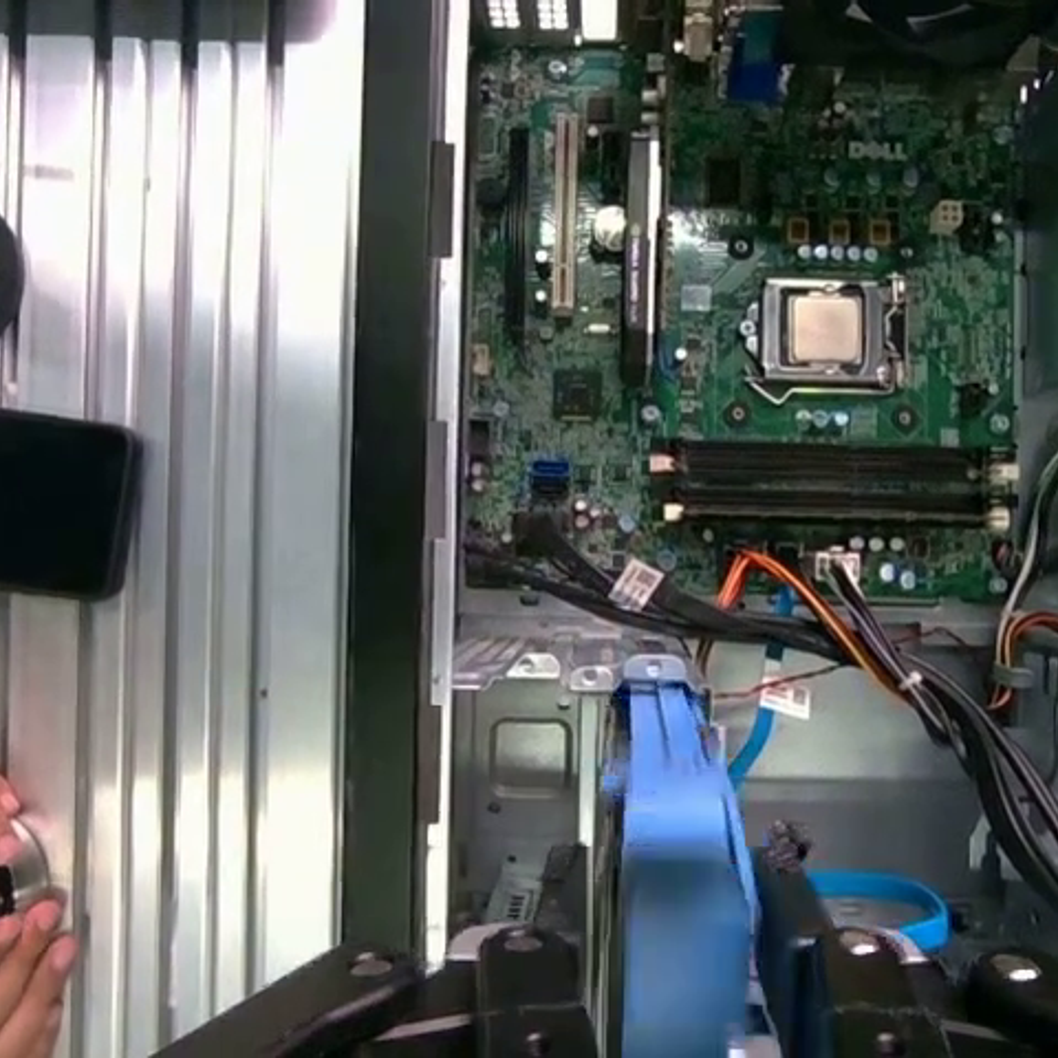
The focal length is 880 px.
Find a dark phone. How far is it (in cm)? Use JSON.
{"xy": [27, 497], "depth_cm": 38.8}
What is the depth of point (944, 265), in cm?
39.1
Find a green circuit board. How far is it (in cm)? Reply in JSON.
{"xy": [825, 181], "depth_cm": 38.6}
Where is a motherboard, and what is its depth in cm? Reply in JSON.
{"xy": [746, 265], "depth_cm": 38.9}
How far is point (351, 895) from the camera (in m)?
0.227
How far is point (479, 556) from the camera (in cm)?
35.5
